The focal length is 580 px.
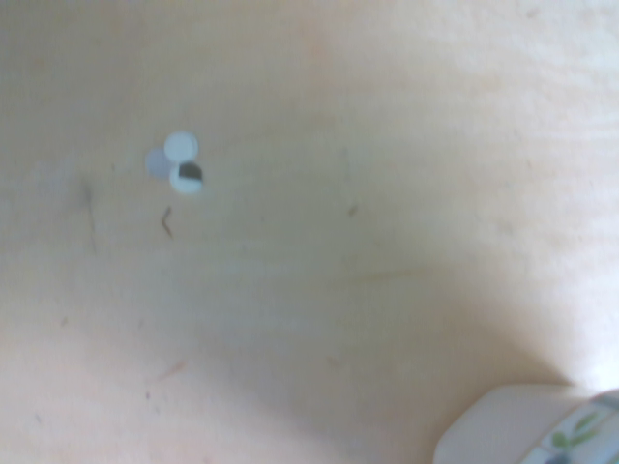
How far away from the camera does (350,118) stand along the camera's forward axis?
15.7 centimetres

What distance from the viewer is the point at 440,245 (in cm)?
15.9

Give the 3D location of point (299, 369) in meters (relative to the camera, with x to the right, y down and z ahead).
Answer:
(-0.003, 0.038, 0.163)

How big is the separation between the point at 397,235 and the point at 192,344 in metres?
0.064

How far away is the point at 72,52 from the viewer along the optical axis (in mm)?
157

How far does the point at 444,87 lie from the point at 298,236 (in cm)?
5.5

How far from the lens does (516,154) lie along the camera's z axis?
15.7 cm

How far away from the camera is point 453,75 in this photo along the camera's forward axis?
0.155 m

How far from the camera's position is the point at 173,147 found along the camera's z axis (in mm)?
158

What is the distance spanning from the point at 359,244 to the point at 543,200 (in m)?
0.050

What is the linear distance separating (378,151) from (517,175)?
0.123ft

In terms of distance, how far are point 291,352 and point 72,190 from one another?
7.4cm

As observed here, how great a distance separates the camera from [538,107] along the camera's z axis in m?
0.156

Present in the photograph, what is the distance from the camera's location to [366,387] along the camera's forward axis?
0.163 m

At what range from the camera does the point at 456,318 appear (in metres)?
0.161

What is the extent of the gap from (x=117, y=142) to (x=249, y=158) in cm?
3.6

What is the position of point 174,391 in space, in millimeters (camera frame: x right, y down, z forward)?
(-37, 44, 164)

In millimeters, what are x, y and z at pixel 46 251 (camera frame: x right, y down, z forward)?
(-72, 5, 162)
